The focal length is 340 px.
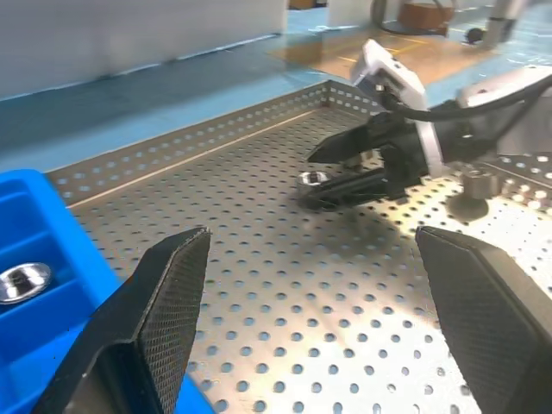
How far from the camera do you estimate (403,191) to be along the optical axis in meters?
0.289

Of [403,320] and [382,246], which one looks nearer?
[403,320]

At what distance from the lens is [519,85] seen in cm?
23.7

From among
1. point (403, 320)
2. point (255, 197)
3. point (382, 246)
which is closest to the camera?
point (403, 320)

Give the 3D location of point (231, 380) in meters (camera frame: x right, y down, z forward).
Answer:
(-0.028, 0.103, 0.198)

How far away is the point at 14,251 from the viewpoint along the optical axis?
222 mm

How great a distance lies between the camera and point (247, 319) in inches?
9.14

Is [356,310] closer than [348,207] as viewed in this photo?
Yes

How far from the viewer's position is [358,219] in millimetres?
317

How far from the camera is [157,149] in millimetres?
369

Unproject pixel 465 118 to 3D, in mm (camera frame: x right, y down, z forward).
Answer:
(128, -61, 230)

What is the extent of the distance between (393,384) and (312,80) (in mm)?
554

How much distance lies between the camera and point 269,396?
191mm

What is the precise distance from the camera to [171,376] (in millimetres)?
71

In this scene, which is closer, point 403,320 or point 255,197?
point 403,320

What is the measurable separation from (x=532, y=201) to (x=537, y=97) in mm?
153

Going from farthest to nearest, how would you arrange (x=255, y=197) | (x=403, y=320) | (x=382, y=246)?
(x=255, y=197) > (x=382, y=246) > (x=403, y=320)

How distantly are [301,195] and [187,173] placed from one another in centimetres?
13.7

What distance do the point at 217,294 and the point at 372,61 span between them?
20.8cm

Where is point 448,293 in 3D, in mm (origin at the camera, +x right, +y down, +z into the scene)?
(44, 23, 87)

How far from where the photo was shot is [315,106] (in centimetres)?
52.0

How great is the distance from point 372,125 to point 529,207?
0.184 metres

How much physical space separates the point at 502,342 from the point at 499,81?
0.254 metres
